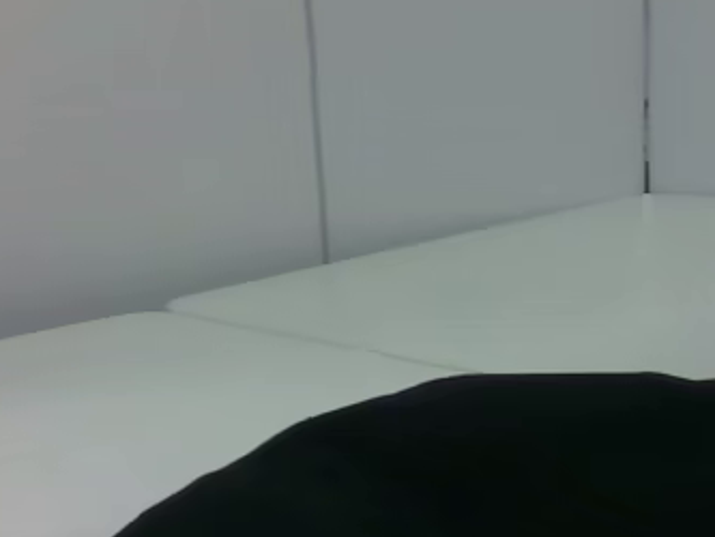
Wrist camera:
> need distance the spot at <351, 106> to the spot at <559, 233>
(Unit: cm) Number only.
21.3
> The spot at <366, 486> — depth? (Unit: cm) Number only.
50.6
> For this image, determine the depth of the spot at <39, 376>. (Unit: cm) Number only.
75.9
> Depth of the spot at <606, 291> from the viewer? (Unit: cm) Number only.
88.7
> Depth of the spot at <114, 33> from the viewer? (Unit: cm) Number only.
95.2
> Tell me which of the spot at <381, 331> and the spot at <559, 233> sits nearer to the lens.
spot at <381, 331>
